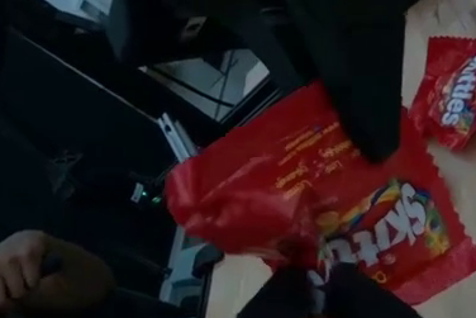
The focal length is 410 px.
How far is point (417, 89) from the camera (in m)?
0.336
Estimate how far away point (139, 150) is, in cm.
281.1
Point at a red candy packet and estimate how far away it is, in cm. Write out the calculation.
Position in the image: (450, 103)
Opposite edges: (432, 136), (472, 39)
Apparent size = sqrt((472 - 432)^2 + (136 - 39)^2) = 105 px
Actual size: about 7.1 cm
Distance = focal length * actual size / apparent size = 410 * 7.1 / 105 = 27.7 cm
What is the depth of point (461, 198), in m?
0.255
